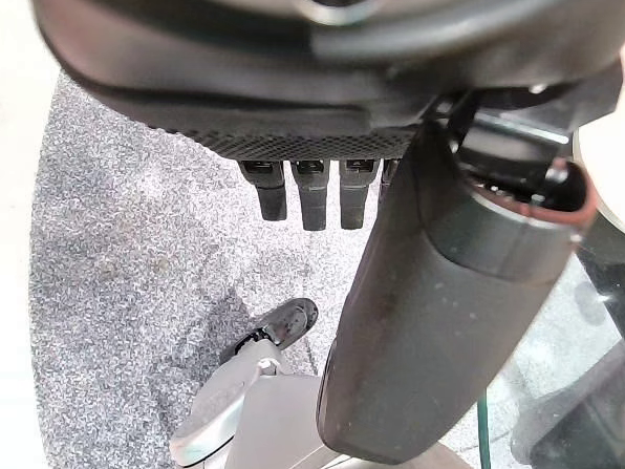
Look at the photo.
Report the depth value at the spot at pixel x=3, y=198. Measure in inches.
21.6
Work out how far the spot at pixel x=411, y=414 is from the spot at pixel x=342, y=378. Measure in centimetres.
1.8
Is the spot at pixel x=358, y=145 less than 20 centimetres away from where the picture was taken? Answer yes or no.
Yes
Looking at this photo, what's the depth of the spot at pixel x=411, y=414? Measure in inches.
2.8
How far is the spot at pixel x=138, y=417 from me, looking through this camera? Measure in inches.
19.5
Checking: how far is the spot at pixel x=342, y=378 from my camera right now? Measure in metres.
0.074
